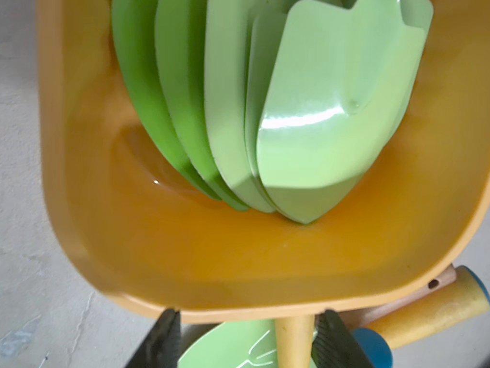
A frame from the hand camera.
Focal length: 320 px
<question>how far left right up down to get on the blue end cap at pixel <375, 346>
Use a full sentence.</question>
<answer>Lining the jaws up with the blue end cap at pixel <375, 346> requires a translation of 0.062 m to the right and 0.080 m down.</answer>
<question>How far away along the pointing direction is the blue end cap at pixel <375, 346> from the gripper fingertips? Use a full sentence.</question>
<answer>The approach depth from the fingertips to the blue end cap at pixel <375, 346> is about 0.046 m.</answer>
